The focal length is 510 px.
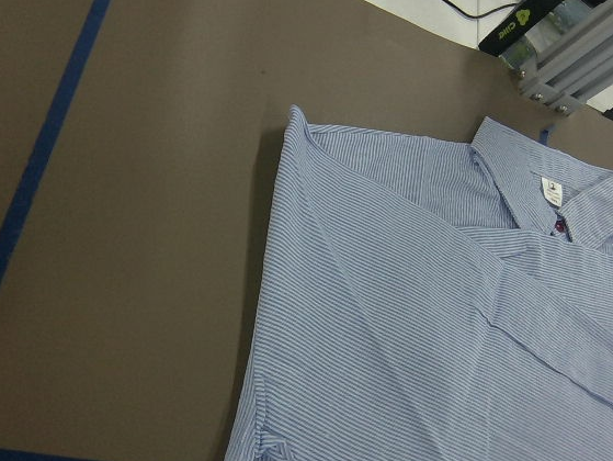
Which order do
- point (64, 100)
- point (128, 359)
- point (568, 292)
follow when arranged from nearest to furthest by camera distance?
point (128, 359) → point (64, 100) → point (568, 292)

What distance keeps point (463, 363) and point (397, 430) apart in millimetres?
75

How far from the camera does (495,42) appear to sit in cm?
49.4

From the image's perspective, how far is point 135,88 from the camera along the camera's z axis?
34.7 centimetres

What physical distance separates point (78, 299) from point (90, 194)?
0.064 meters

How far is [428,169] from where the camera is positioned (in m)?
0.424

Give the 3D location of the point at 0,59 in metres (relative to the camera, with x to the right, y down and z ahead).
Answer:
(-0.187, -0.104, 0.318)

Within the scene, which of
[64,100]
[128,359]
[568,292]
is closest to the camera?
[128,359]

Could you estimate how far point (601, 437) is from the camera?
15.62 inches

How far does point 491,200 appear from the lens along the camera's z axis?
440 mm

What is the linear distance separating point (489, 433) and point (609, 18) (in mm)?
342

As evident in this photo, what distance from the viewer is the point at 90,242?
30.2 cm

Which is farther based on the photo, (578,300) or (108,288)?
(578,300)

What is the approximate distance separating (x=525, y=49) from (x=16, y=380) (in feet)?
1.628

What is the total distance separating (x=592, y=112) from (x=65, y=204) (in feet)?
1.707

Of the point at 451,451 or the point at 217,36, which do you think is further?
the point at 217,36

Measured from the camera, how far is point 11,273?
0.280 metres

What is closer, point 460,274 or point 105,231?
point 105,231

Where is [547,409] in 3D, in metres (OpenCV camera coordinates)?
(0.186, 0.139, 0.386)

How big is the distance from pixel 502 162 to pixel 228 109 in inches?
9.77

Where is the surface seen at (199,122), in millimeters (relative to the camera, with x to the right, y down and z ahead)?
(-74, -75, 357)

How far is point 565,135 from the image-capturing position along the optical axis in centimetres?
51.2

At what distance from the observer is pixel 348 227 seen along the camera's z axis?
37.7 centimetres
